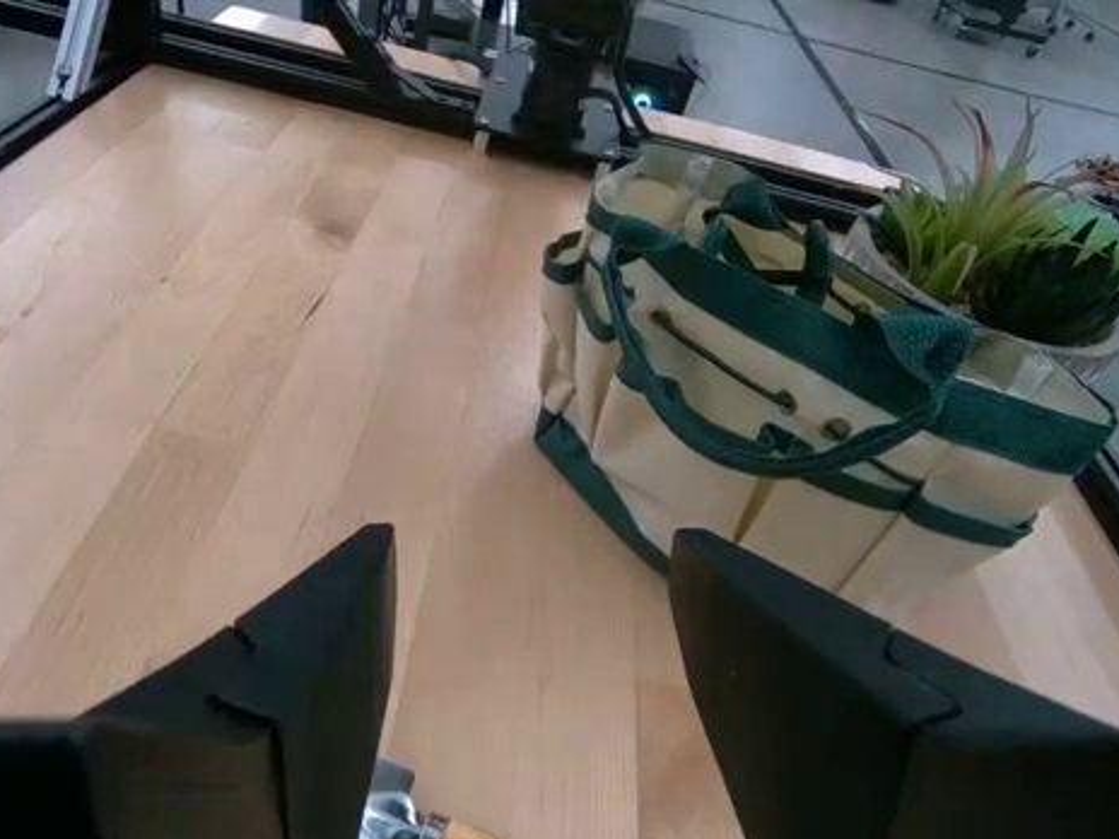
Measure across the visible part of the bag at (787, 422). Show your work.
Real size: about 20.6 cm
Edges: (546, 273), (995, 551)
Size in pixels = sqrt((995 - 546)^2 + (551 - 273)^2) = 528 px
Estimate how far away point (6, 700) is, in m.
0.265
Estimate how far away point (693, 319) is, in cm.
29.2
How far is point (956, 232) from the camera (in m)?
0.348
